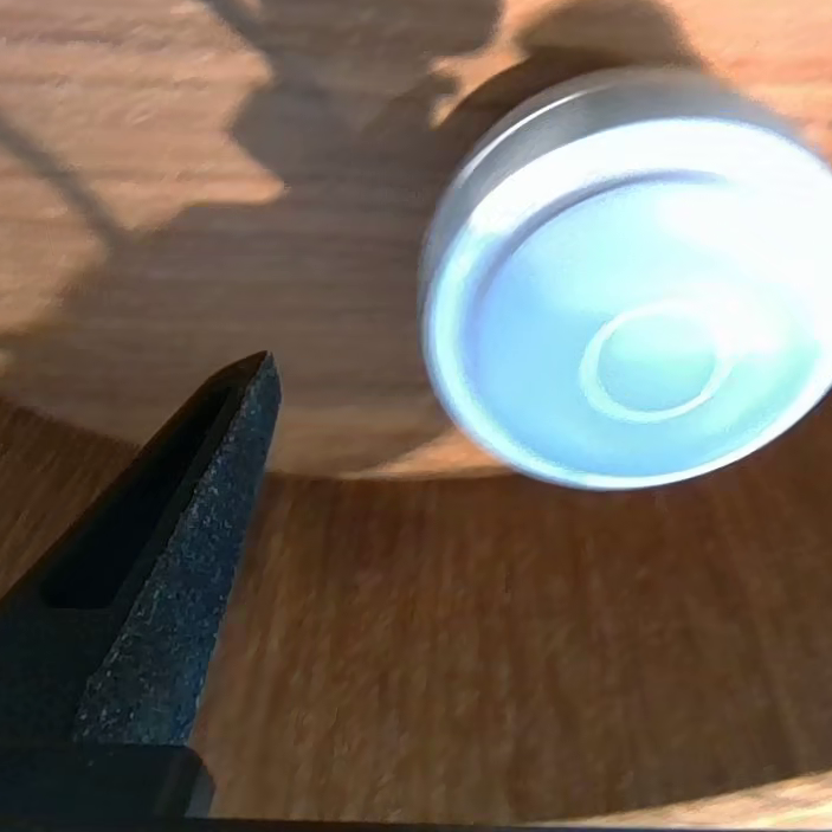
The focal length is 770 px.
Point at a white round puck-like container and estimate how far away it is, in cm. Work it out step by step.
Pixel: (650, 256)
Edges: (481, 444), (787, 129)
Size in the image = sqrt((787 - 481)**2 + (444 - 129)**2) = 439 px
Actual size ~ 7.4 cm
Depth = focal length * actual size / size in the image = 770 * 7.4 / 439 = 13.0 cm
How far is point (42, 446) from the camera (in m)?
0.202
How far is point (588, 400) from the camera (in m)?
0.138
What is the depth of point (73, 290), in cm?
18.7
